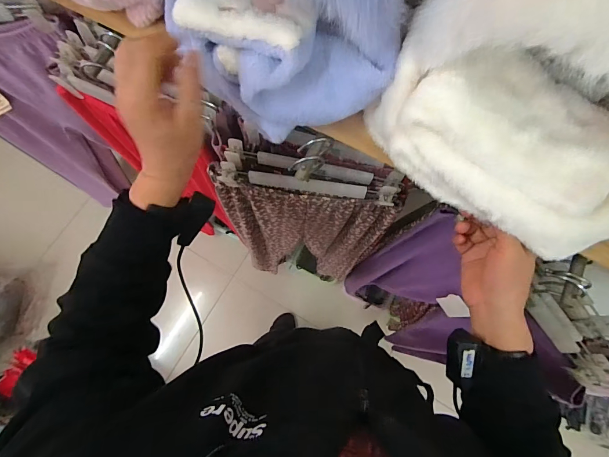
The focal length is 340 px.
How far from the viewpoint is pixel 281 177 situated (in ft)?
1.872

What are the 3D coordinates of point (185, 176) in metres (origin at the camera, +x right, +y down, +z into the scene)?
(-0.135, -0.060, 0.388)

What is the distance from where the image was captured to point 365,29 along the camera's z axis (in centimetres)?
33.7

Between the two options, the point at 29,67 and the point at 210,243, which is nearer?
the point at 29,67

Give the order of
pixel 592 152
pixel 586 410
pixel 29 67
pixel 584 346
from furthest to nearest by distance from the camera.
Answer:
pixel 586 410 → pixel 29 67 → pixel 584 346 → pixel 592 152

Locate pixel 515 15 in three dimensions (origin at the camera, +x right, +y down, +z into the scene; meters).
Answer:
(0.147, -0.148, 0.237)

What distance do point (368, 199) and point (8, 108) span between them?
35.18 inches

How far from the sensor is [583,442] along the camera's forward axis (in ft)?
5.334

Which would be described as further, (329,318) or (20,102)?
(329,318)

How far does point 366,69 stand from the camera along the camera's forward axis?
1.313 ft

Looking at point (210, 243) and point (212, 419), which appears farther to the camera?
point (210, 243)

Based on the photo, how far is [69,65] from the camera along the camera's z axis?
60.3cm

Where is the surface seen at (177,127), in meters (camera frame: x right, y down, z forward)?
(-0.132, -0.105, 0.355)

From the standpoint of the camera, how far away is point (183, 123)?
0.359 m

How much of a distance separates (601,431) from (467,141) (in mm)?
1755

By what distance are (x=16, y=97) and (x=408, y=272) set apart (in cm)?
121.1

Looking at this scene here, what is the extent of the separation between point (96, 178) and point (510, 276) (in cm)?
132.5

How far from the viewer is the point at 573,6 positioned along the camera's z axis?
0.215 meters

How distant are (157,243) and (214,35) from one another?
25.1cm

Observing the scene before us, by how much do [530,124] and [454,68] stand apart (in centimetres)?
9.9

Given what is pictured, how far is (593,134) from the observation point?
345 millimetres

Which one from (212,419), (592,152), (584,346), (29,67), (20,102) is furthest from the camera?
(20,102)

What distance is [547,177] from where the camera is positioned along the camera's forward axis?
34.5cm
